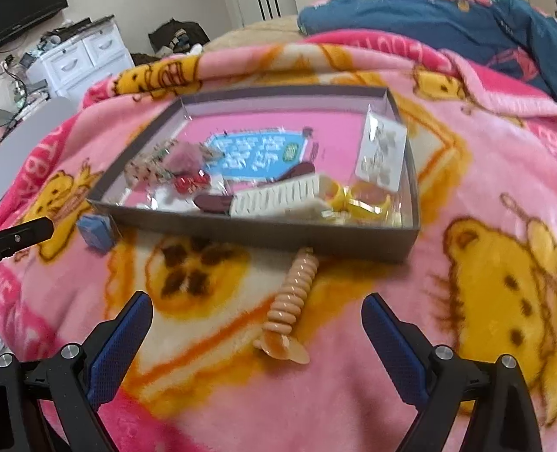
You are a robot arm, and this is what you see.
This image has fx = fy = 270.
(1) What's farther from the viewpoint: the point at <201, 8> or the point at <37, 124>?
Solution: The point at <201, 8> is the farther one.
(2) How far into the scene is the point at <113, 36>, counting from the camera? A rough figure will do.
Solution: Roughly 1035 mm from the viewpoint.
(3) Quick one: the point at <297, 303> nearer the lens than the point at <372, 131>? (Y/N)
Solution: Y
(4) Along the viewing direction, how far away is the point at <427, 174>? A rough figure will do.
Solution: It's 228 mm away.
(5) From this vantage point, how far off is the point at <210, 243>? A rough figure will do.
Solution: About 213 mm from the camera.
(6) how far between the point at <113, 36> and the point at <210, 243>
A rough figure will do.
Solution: Around 1650 mm, point to point.
